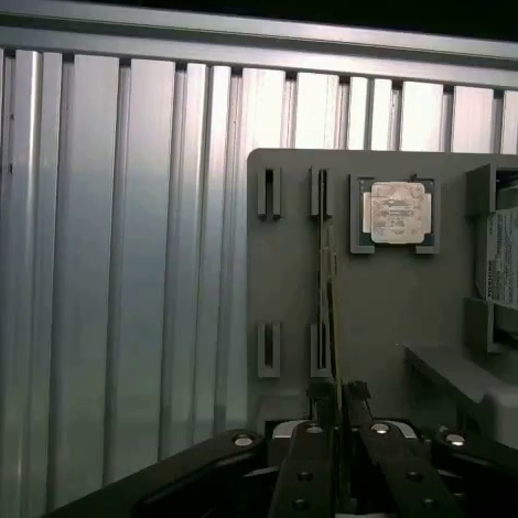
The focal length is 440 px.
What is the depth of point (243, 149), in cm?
31.7
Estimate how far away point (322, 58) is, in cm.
32.1
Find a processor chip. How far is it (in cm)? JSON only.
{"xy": [399, 217], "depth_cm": 30.5}
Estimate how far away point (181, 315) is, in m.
0.32
